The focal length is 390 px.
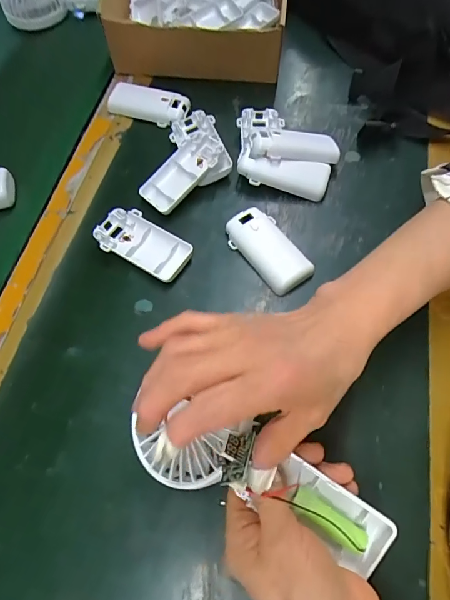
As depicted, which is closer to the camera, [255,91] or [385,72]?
[385,72]

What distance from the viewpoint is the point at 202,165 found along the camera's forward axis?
0.412m

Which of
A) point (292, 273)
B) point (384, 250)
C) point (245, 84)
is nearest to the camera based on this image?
point (384, 250)

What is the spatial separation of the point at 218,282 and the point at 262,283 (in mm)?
42

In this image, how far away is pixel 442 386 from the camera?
31.9 centimetres

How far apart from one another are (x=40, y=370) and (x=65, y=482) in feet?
0.310

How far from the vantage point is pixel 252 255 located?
0.371 meters

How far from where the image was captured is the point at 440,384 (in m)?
0.321

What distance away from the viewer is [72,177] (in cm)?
43.3

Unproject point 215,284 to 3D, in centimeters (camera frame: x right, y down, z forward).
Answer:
(-0.9, -1.4, 36.7)

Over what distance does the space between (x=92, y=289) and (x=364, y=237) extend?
10.57 inches

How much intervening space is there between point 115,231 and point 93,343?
0.121 meters

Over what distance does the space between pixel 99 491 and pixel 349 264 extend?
0.290m

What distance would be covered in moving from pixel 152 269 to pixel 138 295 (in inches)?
1.09

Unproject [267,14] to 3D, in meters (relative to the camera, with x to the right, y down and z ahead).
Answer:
(0.053, -0.355, 0.484)

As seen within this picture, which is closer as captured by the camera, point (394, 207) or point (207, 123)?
point (394, 207)

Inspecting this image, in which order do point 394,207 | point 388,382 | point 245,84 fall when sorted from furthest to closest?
point 245,84 > point 394,207 > point 388,382

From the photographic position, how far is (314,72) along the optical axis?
0.505 metres

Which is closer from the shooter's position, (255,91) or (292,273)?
(292,273)

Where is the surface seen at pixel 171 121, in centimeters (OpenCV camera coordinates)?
(-6.2, -20.9, 45.6)

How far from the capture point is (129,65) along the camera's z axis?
496mm

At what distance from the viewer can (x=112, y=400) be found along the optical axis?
0.320 metres

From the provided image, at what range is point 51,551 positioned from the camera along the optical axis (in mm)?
276
